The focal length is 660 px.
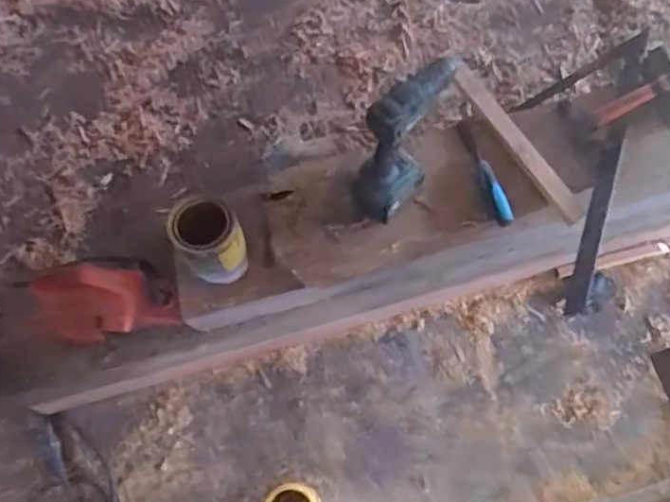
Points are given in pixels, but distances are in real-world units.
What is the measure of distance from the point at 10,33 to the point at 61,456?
1.090 metres

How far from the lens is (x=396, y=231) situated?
1.104m

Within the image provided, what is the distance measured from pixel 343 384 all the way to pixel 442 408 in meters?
0.209

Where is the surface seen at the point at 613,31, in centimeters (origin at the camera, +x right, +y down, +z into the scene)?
(71.2, -56.2, 163.5)

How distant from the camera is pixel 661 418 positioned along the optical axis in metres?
1.329

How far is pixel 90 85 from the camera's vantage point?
167.5 centimetres

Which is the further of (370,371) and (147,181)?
(147,181)

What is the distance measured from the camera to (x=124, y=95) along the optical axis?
170.4 centimetres

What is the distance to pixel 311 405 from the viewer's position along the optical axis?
1322mm

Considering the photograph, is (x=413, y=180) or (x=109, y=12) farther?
(x=109, y=12)

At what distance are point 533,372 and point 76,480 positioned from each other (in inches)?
36.45

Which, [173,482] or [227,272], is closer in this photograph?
[227,272]

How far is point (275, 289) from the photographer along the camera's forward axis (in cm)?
114.9

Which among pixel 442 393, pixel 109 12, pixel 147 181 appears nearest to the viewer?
pixel 442 393

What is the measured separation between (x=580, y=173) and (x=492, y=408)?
51.0cm

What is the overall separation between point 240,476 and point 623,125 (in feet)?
3.188

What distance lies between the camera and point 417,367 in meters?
1.362

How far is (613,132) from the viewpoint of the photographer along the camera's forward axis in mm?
1132

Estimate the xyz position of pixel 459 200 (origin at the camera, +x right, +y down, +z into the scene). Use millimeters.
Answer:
(213, -86, 1115)

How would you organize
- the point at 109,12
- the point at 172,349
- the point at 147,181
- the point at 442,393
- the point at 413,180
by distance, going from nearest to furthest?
the point at 413,180 → the point at 172,349 → the point at 442,393 → the point at 147,181 → the point at 109,12

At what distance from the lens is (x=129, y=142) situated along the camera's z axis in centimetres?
161.8

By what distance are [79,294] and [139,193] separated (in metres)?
0.490

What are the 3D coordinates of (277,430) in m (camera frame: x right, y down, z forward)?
(-0.111, 0.355, 1.311)
